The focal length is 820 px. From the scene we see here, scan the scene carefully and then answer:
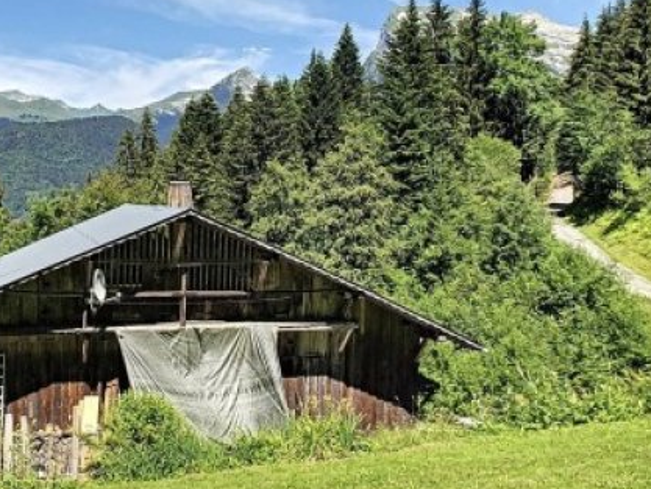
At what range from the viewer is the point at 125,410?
61.0ft

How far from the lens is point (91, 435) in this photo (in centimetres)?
2031

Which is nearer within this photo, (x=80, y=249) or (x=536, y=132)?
(x=80, y=249)

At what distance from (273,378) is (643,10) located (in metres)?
64.3

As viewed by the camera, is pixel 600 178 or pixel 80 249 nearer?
pixel 80 249

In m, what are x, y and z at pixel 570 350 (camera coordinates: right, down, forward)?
(8.41, 3.67, 29.80)

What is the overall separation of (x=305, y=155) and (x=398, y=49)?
35.5 ft

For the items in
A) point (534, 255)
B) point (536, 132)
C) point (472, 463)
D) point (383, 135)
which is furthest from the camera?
point (536, 132)

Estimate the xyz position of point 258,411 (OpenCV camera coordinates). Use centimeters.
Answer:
(-175, 429, 2113)

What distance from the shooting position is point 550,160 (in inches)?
2797

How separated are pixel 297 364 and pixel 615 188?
40.7 meters

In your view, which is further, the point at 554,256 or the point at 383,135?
the point at 383,135

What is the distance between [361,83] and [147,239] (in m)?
53.8

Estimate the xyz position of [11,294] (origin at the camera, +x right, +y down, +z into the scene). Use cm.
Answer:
(-787, 126, 1986)

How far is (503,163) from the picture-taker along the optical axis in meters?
58.6

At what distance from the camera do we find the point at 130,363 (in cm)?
2011

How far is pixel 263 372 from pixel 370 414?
3.78 metres

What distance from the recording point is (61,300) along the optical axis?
20220 mm

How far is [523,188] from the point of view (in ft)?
163

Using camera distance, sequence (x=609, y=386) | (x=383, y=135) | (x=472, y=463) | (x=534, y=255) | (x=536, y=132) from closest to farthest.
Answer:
1. (x=472, y=463)
2. (x=609, y=386)
3. (x=534, y=255)
4. (x=383, y=135)
5. (x=536, y=132)

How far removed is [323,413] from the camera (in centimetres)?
2270

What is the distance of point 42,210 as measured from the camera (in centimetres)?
7036

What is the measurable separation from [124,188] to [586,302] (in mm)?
53562
